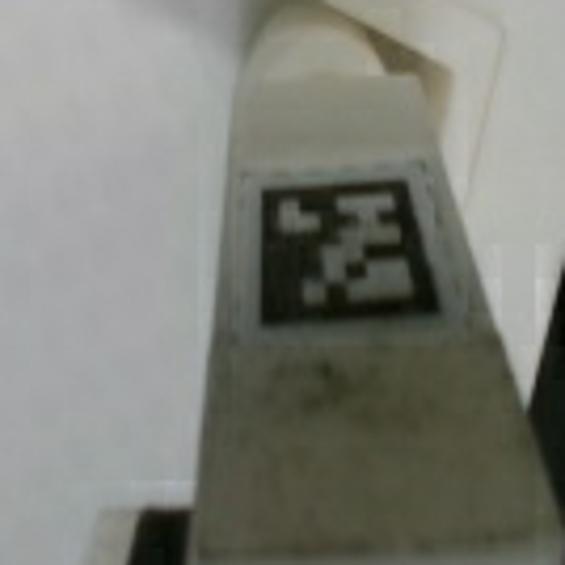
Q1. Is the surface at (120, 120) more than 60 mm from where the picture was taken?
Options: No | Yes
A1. Yes

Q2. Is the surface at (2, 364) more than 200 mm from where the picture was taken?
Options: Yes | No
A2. No

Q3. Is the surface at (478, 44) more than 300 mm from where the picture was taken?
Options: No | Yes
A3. No

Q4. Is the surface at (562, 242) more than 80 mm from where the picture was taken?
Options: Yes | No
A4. Yes

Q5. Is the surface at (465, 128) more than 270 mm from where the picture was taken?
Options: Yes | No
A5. No

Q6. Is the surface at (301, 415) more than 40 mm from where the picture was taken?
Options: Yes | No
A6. Yes

